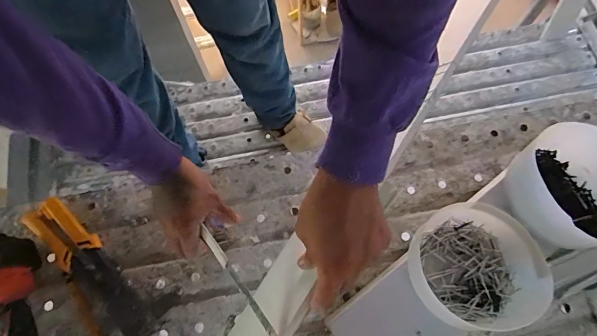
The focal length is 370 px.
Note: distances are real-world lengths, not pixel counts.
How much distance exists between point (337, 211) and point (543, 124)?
480 millimetres

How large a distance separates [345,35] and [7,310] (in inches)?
21.04

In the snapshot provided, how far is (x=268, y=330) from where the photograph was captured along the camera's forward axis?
14.11 inches

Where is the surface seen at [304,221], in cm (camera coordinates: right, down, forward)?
(0.6, 5.1, 34.2)

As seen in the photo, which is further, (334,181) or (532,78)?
(532,78)

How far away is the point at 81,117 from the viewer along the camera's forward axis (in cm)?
36.4

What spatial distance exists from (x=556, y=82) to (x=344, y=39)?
1.104 m

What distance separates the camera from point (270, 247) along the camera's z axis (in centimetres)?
54.1

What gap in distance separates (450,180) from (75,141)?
1.652ft

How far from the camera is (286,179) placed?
1.911ft

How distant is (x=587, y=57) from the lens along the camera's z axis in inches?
43.83

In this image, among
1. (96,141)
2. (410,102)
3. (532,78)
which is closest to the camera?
(410,102)

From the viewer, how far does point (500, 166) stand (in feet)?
1.890

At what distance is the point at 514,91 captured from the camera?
1.095 metres

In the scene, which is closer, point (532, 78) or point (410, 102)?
point (410, 102)

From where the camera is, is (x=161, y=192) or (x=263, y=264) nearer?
(x=161, y=192)

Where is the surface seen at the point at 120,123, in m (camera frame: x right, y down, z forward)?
(-0.187, -0.046, 0.390)

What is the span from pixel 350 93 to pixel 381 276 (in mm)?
282

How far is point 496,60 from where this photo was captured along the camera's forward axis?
3.848ft

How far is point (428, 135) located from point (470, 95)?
0.659 m

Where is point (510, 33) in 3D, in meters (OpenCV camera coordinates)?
(0.679, -0.428, 1.180)

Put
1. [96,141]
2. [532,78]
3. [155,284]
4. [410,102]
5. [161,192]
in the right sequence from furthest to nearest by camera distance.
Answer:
1. [532,78]
2. [155,284]
3. [161,192]
4. [96,141]
5. [410,102]

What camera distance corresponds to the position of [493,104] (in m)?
1.100
